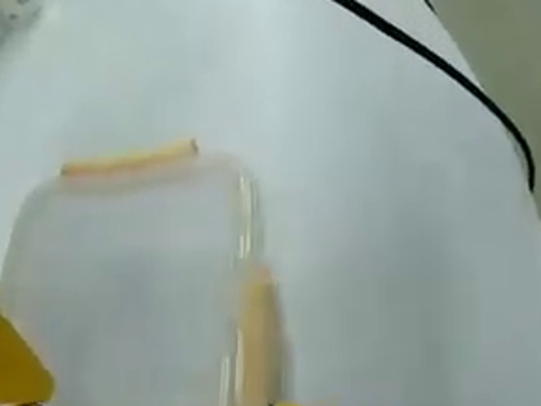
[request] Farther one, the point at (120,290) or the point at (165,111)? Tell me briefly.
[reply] Farther: the point at (165,111)
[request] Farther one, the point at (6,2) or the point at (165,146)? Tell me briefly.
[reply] Farther: the point at (6,2)
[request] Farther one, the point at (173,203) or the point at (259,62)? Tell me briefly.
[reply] Farther: the point at (259,62)
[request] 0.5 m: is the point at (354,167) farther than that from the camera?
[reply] nope
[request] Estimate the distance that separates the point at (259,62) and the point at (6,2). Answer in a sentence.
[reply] I get 0.389 m.
